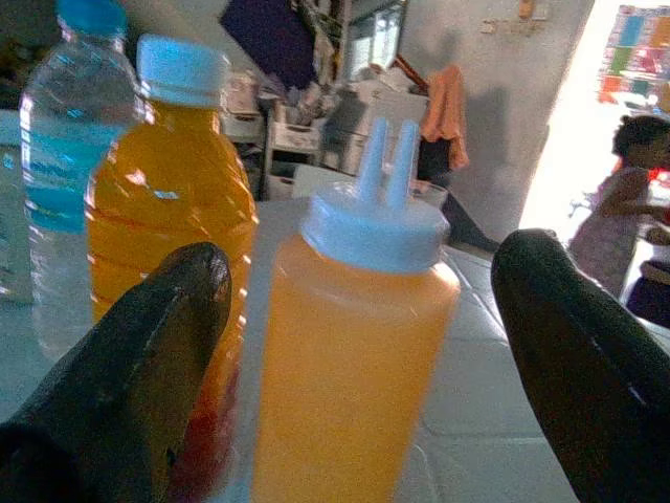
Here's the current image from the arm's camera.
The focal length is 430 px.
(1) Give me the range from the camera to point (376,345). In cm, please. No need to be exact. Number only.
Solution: 11
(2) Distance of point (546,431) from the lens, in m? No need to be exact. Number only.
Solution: 0.08
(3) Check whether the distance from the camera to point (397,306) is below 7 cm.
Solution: no
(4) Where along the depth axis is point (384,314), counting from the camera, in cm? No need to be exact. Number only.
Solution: 11
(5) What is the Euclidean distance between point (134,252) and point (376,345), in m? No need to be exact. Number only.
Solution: 0.09
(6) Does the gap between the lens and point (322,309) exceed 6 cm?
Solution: yes
